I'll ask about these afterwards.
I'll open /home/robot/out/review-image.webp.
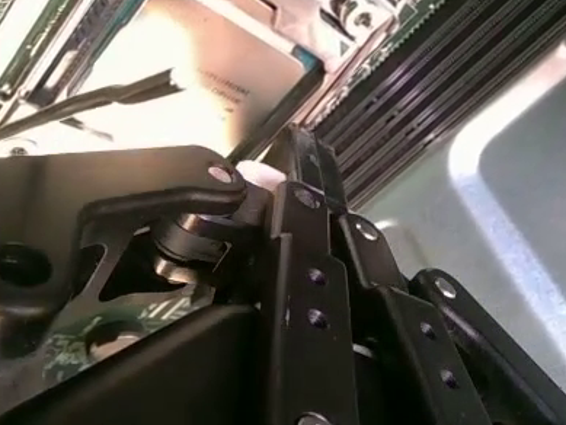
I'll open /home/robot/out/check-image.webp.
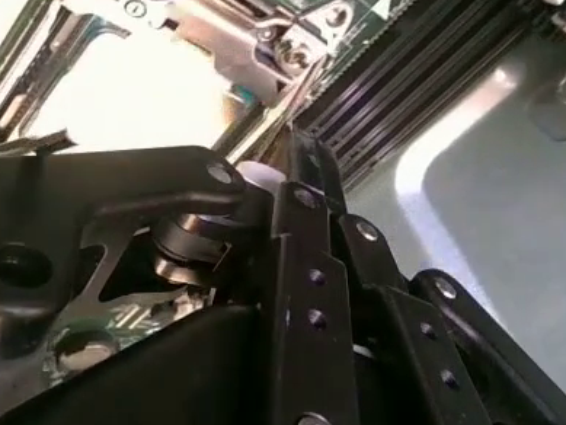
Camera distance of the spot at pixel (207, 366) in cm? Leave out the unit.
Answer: 7.6
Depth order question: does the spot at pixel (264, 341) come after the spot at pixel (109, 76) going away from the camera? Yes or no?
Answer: No
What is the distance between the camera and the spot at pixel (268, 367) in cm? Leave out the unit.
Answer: 7.1
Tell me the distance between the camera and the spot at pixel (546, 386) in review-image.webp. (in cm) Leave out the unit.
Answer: 9.9
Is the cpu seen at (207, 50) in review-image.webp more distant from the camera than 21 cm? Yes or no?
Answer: No
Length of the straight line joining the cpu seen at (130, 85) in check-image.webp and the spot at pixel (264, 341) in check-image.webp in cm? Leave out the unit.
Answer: 7.4
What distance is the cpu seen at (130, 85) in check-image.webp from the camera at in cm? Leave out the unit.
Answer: 12.7
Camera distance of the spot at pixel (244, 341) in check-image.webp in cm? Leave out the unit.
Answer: 8.2
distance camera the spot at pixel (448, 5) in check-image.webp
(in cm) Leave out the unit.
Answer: 14.3
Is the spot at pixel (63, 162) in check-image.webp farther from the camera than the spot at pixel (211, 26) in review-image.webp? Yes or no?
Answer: No
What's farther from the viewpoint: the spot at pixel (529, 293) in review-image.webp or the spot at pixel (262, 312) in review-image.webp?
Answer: spot at pixel (529, 293) in review-image.webp
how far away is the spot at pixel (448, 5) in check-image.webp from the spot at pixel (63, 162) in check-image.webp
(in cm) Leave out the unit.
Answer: 10.3
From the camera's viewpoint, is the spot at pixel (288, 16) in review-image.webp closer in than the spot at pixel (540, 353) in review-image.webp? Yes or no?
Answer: Yes
